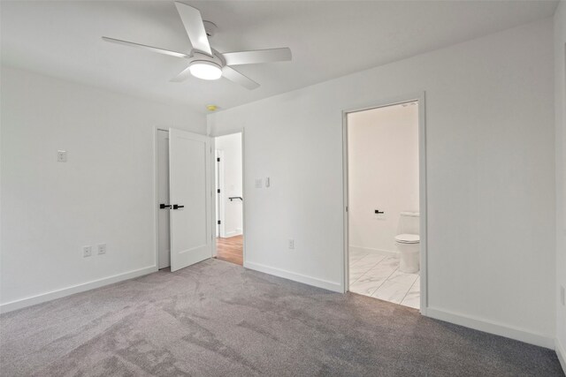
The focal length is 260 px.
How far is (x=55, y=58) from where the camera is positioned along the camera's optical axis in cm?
243

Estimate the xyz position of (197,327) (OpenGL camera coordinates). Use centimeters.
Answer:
(-74, -120, -225)

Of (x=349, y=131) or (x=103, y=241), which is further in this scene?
(x=349, y=131)

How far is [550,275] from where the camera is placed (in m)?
1.91

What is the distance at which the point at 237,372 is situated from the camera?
1.71 m

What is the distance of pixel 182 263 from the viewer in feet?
12.6

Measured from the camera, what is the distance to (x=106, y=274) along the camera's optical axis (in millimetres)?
3262

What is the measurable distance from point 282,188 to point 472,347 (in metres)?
2.39

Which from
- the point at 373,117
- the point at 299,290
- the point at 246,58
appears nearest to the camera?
the point at 246,58

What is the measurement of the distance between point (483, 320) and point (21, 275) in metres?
4.35

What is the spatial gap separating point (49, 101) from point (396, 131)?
4.61 meters

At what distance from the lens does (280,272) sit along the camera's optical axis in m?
3.48

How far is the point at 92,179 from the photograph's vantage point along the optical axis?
316 cm

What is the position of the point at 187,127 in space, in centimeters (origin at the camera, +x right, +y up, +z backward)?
(-152, 97, -416)

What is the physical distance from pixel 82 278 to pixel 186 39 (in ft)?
9.57

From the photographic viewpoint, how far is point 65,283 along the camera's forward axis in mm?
2938

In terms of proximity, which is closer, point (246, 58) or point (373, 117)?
point (246, 58)

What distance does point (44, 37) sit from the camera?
2072mm

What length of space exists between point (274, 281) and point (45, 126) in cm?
311

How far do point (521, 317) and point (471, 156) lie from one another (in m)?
1.30

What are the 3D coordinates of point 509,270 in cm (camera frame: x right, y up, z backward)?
(179, -65, -205)

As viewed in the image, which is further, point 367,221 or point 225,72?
point 367,221

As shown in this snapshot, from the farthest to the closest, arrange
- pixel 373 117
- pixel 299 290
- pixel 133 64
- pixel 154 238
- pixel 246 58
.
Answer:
pixel 373 117, pixel 154 238, pixel 299 290, pixel 133 64, pixel 246 58
